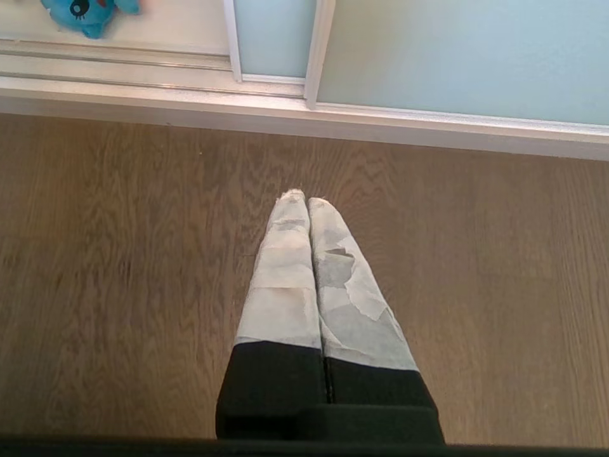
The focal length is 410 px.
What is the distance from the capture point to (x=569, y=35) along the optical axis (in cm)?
46.6

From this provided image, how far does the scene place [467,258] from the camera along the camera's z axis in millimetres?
662

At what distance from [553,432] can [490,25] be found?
0.555m

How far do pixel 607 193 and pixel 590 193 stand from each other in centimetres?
2.9

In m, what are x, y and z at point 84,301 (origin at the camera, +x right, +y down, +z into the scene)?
(-0.334, 0.110, 0.590)

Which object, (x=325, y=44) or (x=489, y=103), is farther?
(x=489, y=103)

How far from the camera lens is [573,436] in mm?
609

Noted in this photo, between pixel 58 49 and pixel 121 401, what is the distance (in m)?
0.548

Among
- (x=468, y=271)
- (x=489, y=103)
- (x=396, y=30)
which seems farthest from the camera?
(x=468, y=271)

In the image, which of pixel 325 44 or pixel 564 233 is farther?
pixel 564 233

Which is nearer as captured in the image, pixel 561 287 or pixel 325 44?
pixel 325 44

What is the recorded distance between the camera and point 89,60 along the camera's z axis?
0.612 meters

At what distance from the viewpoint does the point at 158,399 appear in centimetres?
56.8

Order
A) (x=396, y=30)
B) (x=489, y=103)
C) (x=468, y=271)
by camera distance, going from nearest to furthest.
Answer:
(x=396, y=30) → (x=489, y=103) → (x=468, y=271)

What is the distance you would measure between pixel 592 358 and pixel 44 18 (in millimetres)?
997

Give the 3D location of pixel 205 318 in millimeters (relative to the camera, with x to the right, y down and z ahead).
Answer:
(-149, 135, 602)

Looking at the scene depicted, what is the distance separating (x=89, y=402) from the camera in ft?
1.829

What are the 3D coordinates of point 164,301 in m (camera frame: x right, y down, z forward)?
(-0.212, 0.109, 0.602)

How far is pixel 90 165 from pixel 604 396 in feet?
2.823

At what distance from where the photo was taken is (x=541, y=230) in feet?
2.253

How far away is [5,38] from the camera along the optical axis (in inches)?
23.89

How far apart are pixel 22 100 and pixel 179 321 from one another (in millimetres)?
439

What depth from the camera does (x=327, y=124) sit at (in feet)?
2.156
